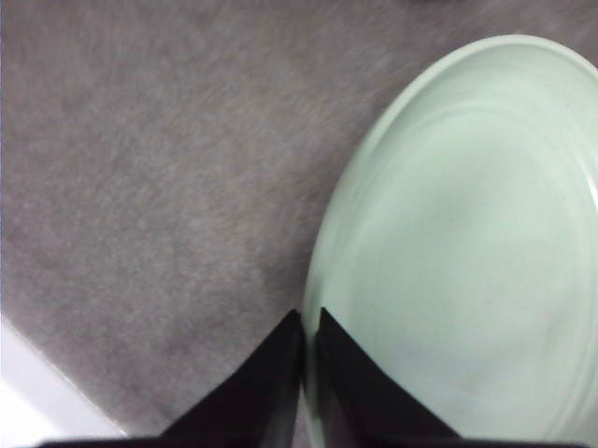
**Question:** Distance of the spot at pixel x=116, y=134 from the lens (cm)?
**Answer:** 19.0 cm

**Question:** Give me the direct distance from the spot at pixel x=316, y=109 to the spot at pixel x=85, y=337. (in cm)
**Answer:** 15.0 cm

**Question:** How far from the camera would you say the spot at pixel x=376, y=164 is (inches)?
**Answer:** 5.6 in

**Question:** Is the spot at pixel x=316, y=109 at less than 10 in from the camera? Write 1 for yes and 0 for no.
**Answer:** 1

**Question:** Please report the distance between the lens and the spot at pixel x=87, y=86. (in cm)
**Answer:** 18.7 cm

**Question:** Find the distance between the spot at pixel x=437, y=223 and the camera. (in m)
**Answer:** 0.161 m

